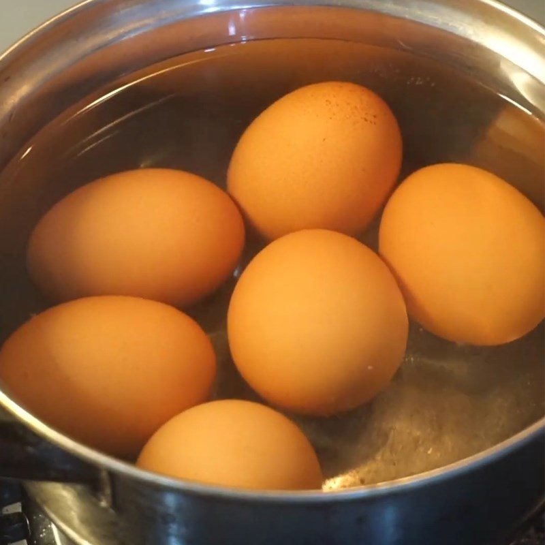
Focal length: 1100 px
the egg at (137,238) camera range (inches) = 11
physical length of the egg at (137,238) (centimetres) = 6
